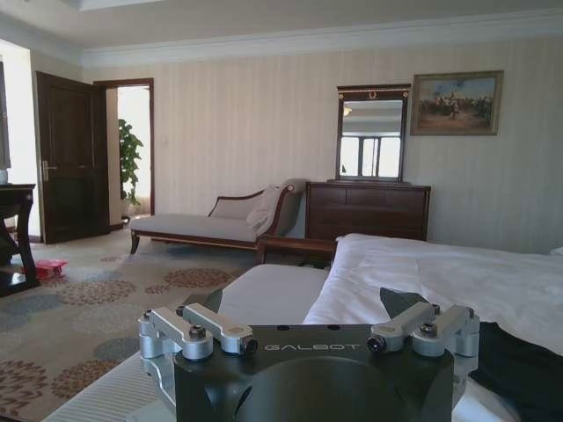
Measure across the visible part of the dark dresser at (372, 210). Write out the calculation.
Real size ≈ 113.8 cm
Edges: (305, 210), (427, 210)
Size in the image = 427 - 305 = 122 px
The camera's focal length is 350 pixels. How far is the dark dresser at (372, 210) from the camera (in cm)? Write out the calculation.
Distance = focal length · real size / size in the image = 350 · 113.8 / 122 = 326.5 cm
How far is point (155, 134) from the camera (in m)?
4.414
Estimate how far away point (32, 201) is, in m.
2.621
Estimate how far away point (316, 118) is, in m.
3.818
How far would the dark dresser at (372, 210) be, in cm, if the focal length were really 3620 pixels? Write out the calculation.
Distance = focal length · real size / size in the image = 3620 · 113.8 / 122 = 3376.7 cm
